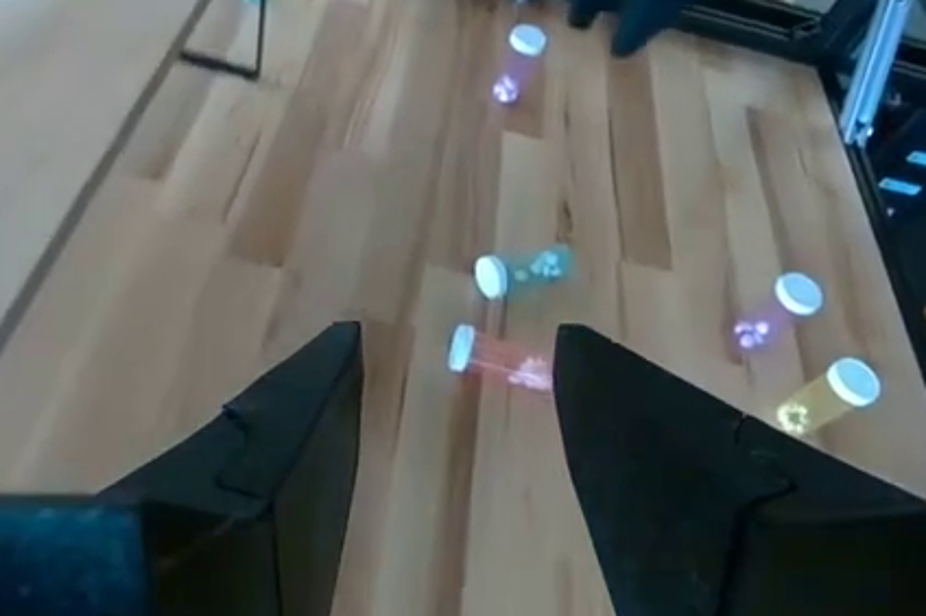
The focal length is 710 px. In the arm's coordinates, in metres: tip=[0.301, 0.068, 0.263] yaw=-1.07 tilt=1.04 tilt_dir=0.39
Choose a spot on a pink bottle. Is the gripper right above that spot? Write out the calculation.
Pink bottle: at (798, 302)
Going straight down, the gripper lands: below the image
Offset right in the image: about 0.274 m
Offset up in the image: about 0.186 m
Image right, in the arm's axes = (cos(yaw), sin(yaw)) = (cos(-1.07), sin(-1.07)) = (0.480, -0.877)
Image up, in the arm's axes = (-sin(yaw), cos(yaw)) = (0.877, 0.480)
Move = offset right * image right + offset up * image up = 0.274 * (0.480, -0.877) + 0.186 * (0.877, 0.480) = (0.295, -0.151) m
New position = tip + move = (0.301, 0.068) + (0.295, -0.151) = (0.596, -0.083) m
Distance to move = sqrt(0.295^2 + (-0.151)^2) = 0.331 m
Lined up (within 0.02 m)? 0.331 >= 0.02, so no
